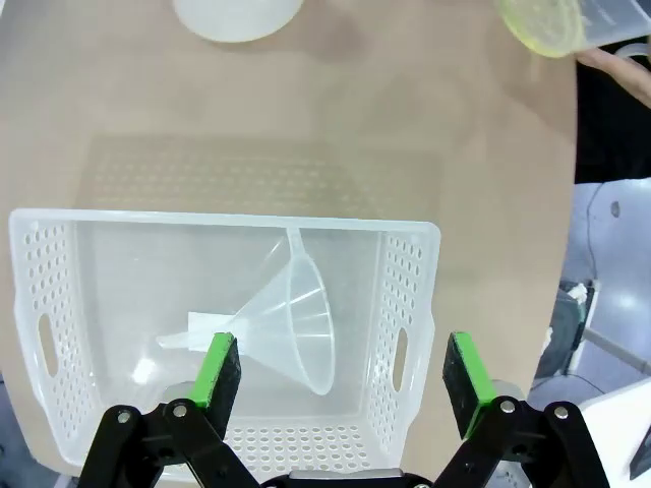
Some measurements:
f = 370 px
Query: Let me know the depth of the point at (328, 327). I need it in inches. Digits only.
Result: 12.1
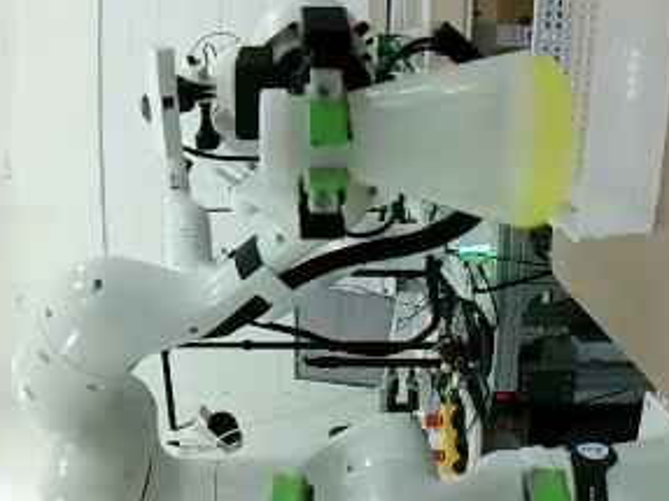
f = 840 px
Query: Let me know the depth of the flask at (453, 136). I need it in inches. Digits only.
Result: 18.9
